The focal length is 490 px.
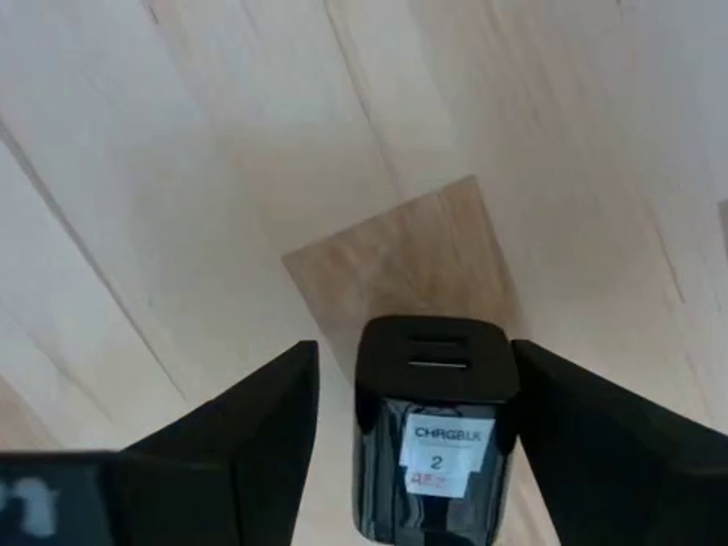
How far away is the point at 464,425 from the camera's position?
8.6 centimetres

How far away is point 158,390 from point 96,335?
21 millimetres

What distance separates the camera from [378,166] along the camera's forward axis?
10.2 cm

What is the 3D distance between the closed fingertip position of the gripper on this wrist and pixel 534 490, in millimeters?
57

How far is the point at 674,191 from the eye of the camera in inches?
3.87

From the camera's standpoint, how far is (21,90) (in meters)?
0.102

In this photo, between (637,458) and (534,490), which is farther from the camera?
(534,490)

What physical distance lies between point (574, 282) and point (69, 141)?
114mm

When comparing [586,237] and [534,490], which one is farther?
[534,490]

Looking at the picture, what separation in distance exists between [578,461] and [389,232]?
0.057 meters

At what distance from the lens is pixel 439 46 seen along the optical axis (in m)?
0.092

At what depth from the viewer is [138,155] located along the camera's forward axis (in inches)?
4.14

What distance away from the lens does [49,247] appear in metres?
0.116

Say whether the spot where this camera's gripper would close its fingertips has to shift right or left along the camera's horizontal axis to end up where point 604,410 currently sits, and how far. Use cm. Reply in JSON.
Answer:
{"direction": "right", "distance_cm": 2.3}

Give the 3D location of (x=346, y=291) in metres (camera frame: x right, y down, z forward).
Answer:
(-0.004, 0.004, 0.114)

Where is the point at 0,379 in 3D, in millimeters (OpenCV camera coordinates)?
(-98, 29, 133)

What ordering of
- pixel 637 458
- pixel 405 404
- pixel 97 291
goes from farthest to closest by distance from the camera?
pixel 97 291, pixel 405 404, pixel 637 458

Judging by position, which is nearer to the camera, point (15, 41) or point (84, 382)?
point (15, 41)

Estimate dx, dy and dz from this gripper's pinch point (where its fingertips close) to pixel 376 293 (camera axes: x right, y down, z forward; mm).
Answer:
(-9, -15, 4)

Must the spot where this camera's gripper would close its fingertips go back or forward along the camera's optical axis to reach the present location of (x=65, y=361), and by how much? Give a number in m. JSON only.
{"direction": "forward", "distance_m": 0.019}

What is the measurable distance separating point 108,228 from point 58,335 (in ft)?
0.116

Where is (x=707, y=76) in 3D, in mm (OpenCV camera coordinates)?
(64, -37, 90)

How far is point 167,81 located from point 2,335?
8.2 centimetres

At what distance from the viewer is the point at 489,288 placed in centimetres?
11.0

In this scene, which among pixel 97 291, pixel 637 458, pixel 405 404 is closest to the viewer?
pixel 637 458

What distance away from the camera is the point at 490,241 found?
0.106m

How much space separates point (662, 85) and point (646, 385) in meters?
0.069
